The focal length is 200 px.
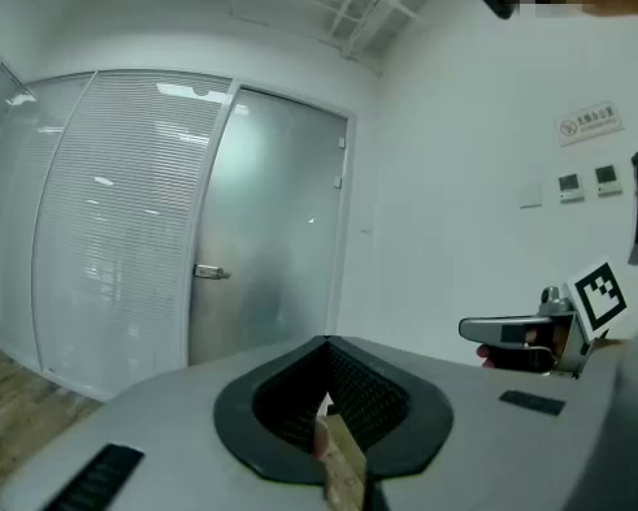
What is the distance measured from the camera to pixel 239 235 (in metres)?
1.144

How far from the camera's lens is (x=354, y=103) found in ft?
4.733

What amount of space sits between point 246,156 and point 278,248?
64.6cm

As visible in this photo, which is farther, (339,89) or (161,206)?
(339,89)

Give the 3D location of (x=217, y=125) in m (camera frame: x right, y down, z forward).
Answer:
(-0.654, -0.822, 1.023)

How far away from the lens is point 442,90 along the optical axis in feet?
3.161

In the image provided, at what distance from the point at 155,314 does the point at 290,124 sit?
1.527 m

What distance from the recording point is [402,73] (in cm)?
130.8

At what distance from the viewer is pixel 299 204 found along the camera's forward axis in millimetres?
1288

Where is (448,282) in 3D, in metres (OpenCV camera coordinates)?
(0.658, 0.147, 0.889)

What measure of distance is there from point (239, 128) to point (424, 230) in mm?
1362

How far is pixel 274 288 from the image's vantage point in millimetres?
1225

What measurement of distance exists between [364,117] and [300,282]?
1505 mm

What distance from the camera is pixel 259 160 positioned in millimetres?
1180

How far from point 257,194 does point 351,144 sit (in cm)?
84.5

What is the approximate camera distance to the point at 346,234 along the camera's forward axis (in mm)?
1363

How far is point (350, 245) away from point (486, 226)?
2.773ft

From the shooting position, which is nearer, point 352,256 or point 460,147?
point 460,147

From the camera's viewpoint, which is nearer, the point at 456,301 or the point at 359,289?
the point at 456,301

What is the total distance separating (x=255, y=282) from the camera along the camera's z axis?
1.180 meters

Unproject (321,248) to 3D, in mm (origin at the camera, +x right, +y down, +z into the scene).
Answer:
(18, -45, 1347)
